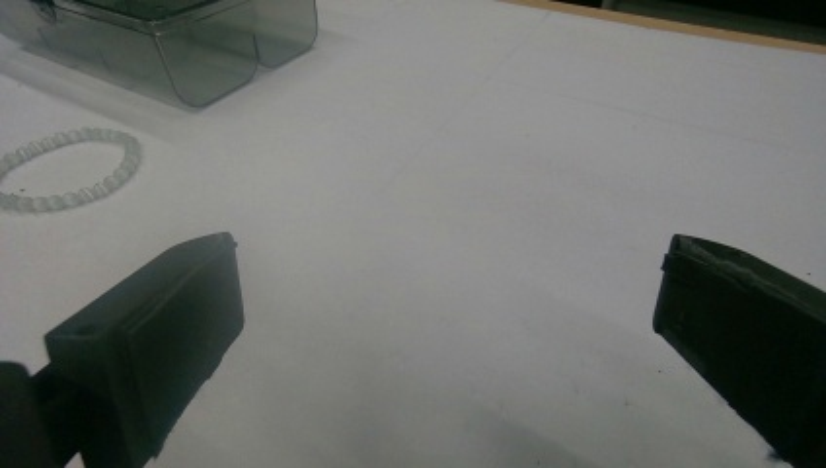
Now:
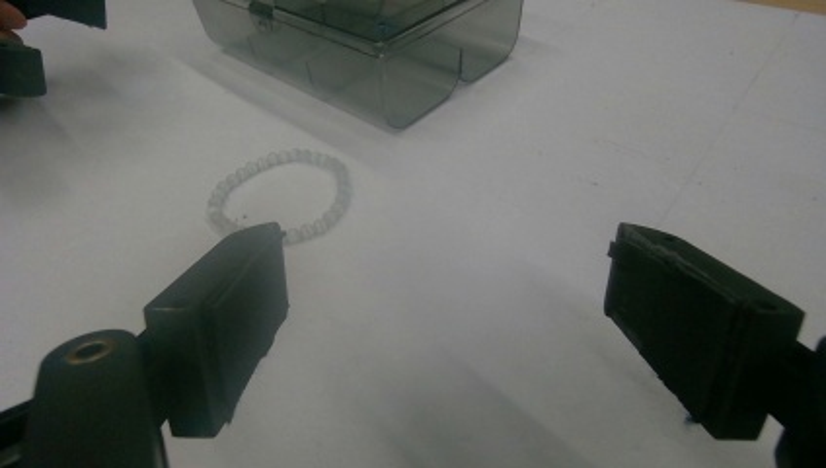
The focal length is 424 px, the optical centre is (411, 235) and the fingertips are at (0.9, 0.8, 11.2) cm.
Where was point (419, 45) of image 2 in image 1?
[203, 28]
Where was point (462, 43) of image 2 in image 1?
[254, 30]
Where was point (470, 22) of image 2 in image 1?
[258, 10]
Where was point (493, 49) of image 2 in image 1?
[293, 38]
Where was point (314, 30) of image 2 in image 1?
[91, 13]
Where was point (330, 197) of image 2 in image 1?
[115, 165]
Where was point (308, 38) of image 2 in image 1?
[90, 23]
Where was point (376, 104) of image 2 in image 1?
[166, 82]
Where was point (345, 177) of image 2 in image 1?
[134, 148]
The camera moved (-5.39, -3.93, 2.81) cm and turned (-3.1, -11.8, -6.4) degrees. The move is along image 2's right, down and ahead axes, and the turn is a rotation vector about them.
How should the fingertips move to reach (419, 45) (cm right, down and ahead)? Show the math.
In image 1: (203, 28)
Lens distortion: small
With the camera's turn undone = (203, 28) rotated by (3.1, 11.8, 6.4) degrees = (322, -2)
Disparity in x = 322 - 419 = -97 px
Pixels from centre = 322 - 411 = -89 px
Depth = (focal length * move right - pixels from centre * move ahead) / disparity = (424 * (-5.39) - (-89) * 2.81) / (-97) = (-2285.36 - (-250.09)) / (-97) = -2035.27 / (-97) = 21.0 cm
Right of the camera = (x - centre x) * depth / focal length = (419 - 411) * 21.0 / 424 = 0.4 cm
Down from the camera = (y - centre y) * depth / focal length = (45 - 235) * 21.0 / 424 = -9.4 cm
From the fingertips = (right, down, depth) - fingertips = (0.4, -9.4, 21.0) - (0.9, 0.8, 11.2) = (-0.5, -10.2, 9.8) cm
Between the fingers? no
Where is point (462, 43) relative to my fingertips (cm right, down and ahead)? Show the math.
In image 1: (254, 30)
Lens distortion: small
With the camera's turn undone = (254, 30) rotated by (3.1, 11.8, 6.4) degrees = (368, 0)
Disparity in x = 368 - 462 = -94 px
Pixels from centre = 368 - 411 = -43 px
Depth = (focal length * move right - pixels from centre * move ahead) / disparity = (424 * (-5.39) - (-43) * 2.81) / (-94) = (-2285.36 - (-120.83)) / (-94) = -2164.53 / (-94) = 23.0 cm
Right of the camera = (x - centre x) * depth / focal length = (462 - 411) * 23.0 / 424 = 2.8 cm
Down from the camera = (y - centre y) * depth / focal length = (43 - 235) * 23.0 / 424 = -10.4 cm
From the fingertips = (right, down, depth) - fingertips = (2.8, -10.4, 23.0) - (0.9, 0.8, 11.2) = (1.9, -11.2, 11.8) cm
Between the fingers? no
